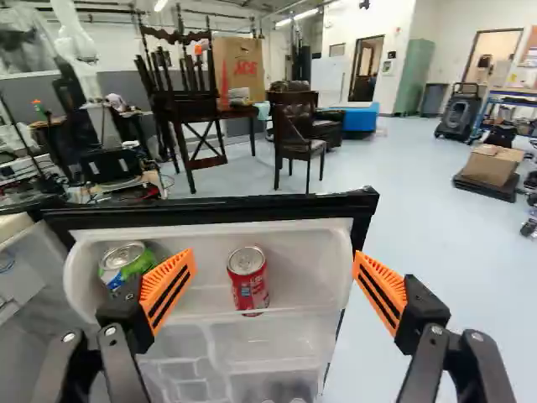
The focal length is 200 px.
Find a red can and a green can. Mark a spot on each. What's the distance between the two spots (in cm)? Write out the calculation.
Red can: pixel (249, 281), depth ≈ 26.5 cm
Green can: pixel (127, 264), depth ≈ 25.2 cm
Gap in the image plane ≈ 15.6 cm
Depth gap = 26.5 − 25.2 = 1.3 cm
Total distance = √(gap in the image plane² + depth gap²) = √(15.6² + 1.3²) = 15.7 cm
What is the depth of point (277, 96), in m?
1.642
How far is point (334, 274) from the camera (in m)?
0.301
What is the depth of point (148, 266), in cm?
27.3
